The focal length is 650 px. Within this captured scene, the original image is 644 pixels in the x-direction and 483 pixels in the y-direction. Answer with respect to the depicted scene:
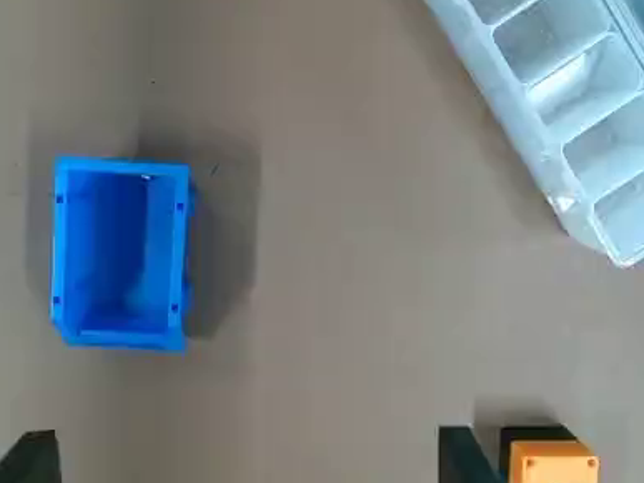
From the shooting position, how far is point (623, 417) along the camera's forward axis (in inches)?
26.82

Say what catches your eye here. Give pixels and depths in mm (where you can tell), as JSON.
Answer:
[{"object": "orange block", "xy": [553, 472], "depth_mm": 624}, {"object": "clear compartment organizer", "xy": [613, 22]}]

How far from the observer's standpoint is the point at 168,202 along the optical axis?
0.62 metres

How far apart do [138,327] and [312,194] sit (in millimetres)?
208

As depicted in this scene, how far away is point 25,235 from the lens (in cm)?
61.8

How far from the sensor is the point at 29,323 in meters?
0.63

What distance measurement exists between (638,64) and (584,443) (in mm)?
385

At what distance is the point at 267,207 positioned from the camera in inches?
24.68

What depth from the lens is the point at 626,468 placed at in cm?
69.0

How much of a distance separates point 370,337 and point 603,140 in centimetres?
29.1

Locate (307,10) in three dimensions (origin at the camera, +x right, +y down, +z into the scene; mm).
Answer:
(-15, -219, 600)

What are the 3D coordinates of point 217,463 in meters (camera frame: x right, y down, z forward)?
(-0.108, 0.226, 0.664)

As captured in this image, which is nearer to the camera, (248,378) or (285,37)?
(285,37)

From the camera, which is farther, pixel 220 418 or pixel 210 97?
pixel 220 418

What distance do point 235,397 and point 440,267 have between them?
24.3 centimetres

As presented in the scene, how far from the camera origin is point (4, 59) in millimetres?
591

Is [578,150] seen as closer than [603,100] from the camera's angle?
No

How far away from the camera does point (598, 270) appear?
65.6cm
